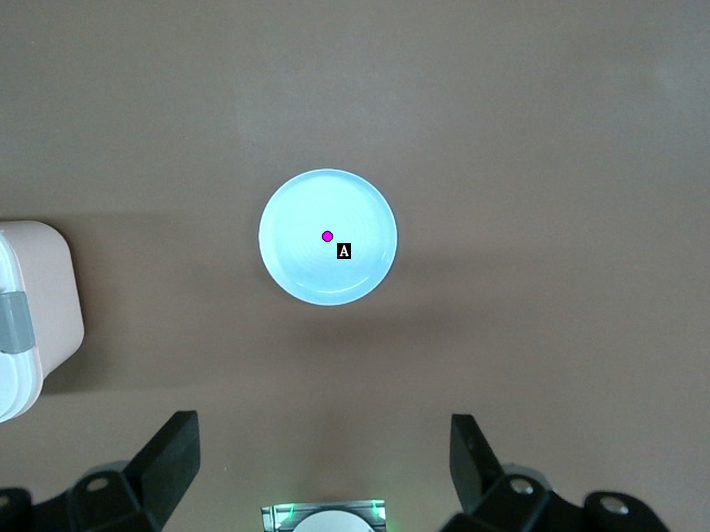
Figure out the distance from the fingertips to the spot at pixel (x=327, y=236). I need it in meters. Around 0.436 m, I'd say.
